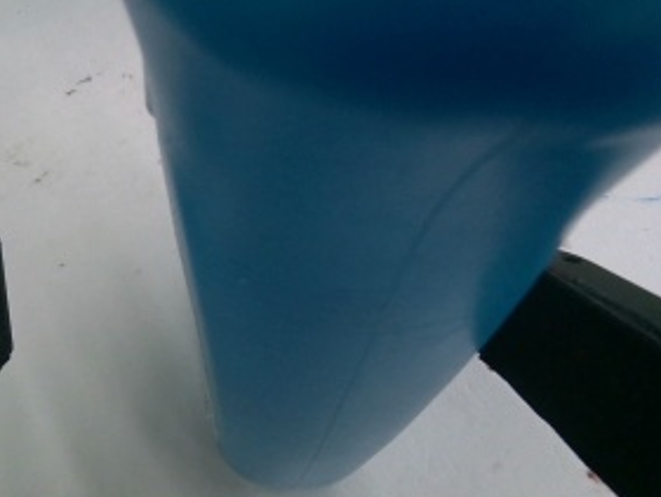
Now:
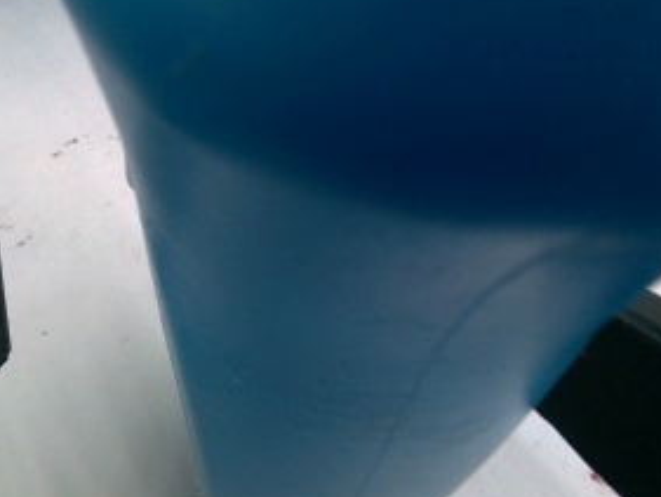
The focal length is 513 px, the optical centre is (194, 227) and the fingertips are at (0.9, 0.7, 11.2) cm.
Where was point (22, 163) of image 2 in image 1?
[37, 101]
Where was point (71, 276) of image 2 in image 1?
[87, 212]
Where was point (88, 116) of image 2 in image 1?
[101, 54]
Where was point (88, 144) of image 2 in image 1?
[101, 83]
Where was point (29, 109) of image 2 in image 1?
[42, 46]
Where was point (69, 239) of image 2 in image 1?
[84, 176]
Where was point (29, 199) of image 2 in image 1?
[45, 136]
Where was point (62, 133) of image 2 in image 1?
[75, 71]
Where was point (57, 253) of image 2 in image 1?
[73, 189]
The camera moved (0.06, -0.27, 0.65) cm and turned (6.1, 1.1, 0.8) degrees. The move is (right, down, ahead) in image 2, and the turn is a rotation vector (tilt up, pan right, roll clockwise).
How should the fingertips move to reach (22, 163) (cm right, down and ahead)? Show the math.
Same point in image 1: (37, 101)
Lens distortion: small
Without the rotation = (37, 101) rotated by (-6.1, -1.1, -0.8) degrees = (28, 159)
Shift in x = 28 - 22 = 6 px, too small to triangulate
Depth ~ 24.2 cm
Right of the camera = (x - centre x) * depth / focal length = (22 - 194) * 24.2 / 513 = -8.1 cm
Down from the camera = (y - centre y) * depth / focal length = (163 - 227) * 24.2 / 513 = -3.0 cm
Offset = (right, down, depth) - fingertips = (-8.1, -3.0, 24.2) - (0.9, 0.7, 11.2) = (-9.0, -3.7, 13.0) cm
Between the fingers? no
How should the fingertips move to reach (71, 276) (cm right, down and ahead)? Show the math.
Same point in image 1: (87, 212)
Lens distortion: small
Without the rotation = (87, 212) rotated by (-6.1, -1.1, -0.8) degrees = (77, 268)
Shift in y = 268 - 276 = -8 px, too small to triangulate
Depth ~ 20.1 cm
Right of the camera = (x - centre x) * depth / focal length = (71 - 194) * 20.1 / 513 = -4.8 cm
Down from the camera = (y - centre y) * depth / focal length = (276 - 227) * 20.1 / 513 = 1.9 cm
Offset = (right, down, depth) - fingertips = (-4.8, 1.9, 20.1) - (0.9, 0.7, 11.2) = (-5.7, 1.2, 8.9) cm
Between the fingers? no
